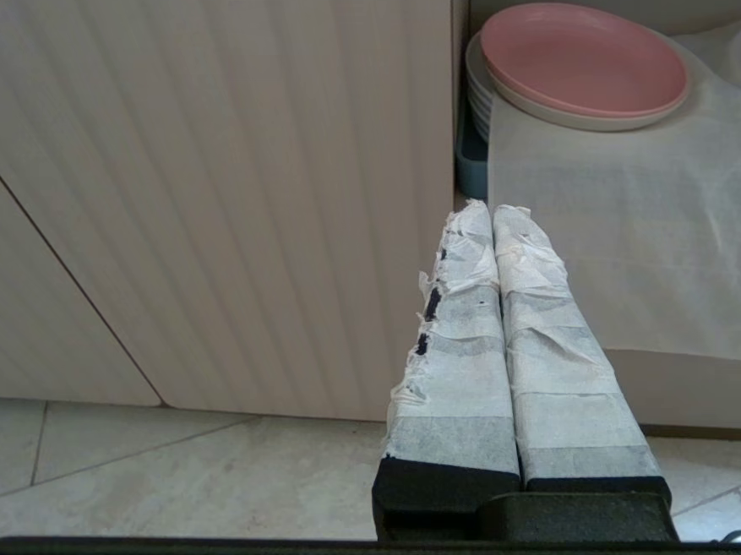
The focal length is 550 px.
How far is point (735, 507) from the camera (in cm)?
71.6
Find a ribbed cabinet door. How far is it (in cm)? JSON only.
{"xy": [183, 166], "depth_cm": 45.2}
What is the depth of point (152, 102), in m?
0.410
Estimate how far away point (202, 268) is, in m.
0.543
